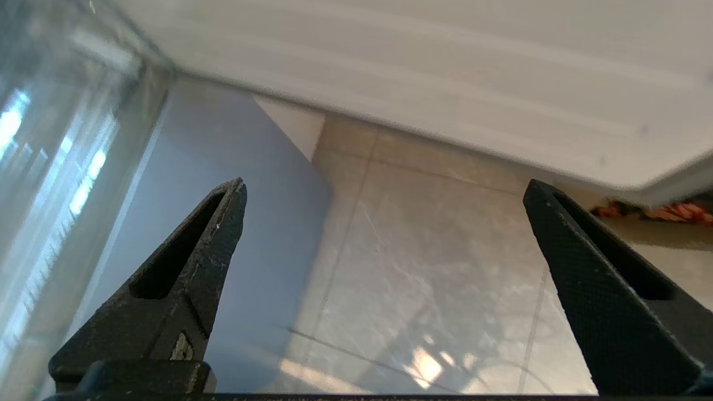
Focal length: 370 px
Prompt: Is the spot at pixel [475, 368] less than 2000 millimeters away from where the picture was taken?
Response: yes

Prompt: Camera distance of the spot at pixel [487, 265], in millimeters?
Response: Roughly 1143 millimeters from the viewpoint.

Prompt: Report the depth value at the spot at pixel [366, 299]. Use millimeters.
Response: Around 1183 millimeters.

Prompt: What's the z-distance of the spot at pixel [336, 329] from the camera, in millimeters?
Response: It's roughly 1177 millimeters from the lens.

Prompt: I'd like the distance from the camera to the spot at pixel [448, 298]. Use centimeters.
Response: Its depth is about 114.2 centimeters.

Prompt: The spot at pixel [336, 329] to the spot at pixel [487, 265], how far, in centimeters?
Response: It comes to 51.6 centimeters.

